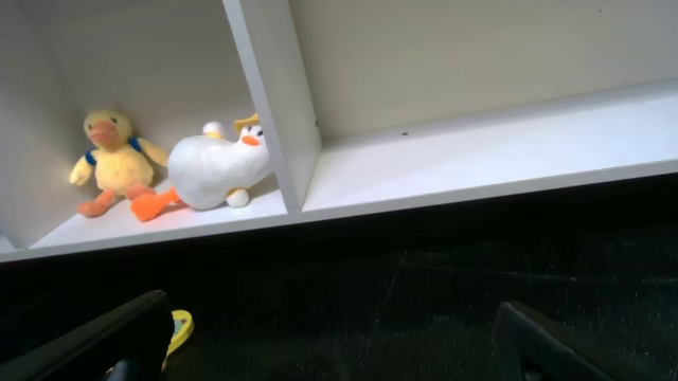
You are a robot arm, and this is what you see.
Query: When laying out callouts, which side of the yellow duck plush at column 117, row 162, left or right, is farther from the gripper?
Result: left
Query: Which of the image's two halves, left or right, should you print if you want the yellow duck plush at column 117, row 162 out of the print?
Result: right
